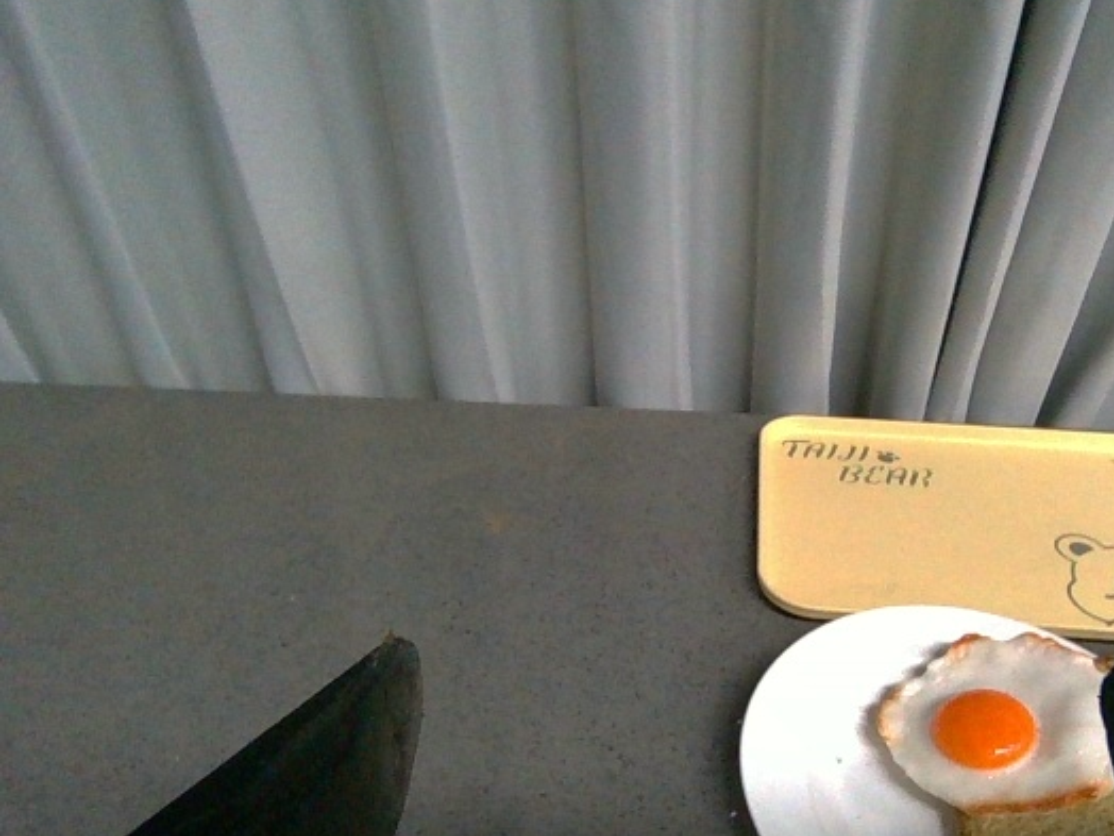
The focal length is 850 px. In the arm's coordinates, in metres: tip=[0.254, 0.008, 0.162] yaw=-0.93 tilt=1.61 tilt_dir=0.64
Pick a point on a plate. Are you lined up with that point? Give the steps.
Plate: pixel (853, 834)
Spot straight below the gripper: below the image
Gap right in the image ≈ 0.072 m
Gap up in the image ≈ 0.166 m
Image right, in the arm's axes = (cos(yaw), sin(yaw)) = (cos(-0.93), sin(-0.93)) = (0.598, -0.802)
Image up, in the arm's axes = (-sin(yaw), cos(yaw)) = (0.802, 0.598)
Move = gap right × image right + gap up × image up = 0.072 × (0.598, -0.802) + 0.166 × (0.802, 0.598) = (0.176, 0.042) m
Goal = tip + move = (0.254, 0.008) + (0.176, 0.042) = (0.430, 0.050) m
Length of the move = √(0.176² + 0.042²) = 0.181 m
Lined up (within 0.02 m)? 0.181 ≥ 0.02, so no
